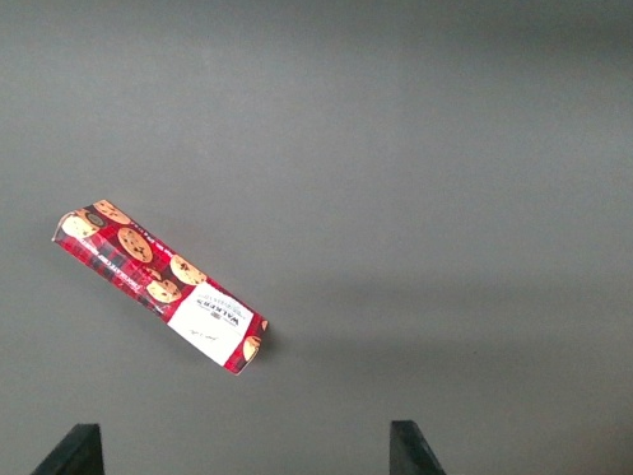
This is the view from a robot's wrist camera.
**How long is the cookie box located at (98, 233), as best you can tell? A rough figure will do. Tell me briefly.**
Estimated 240 mm.

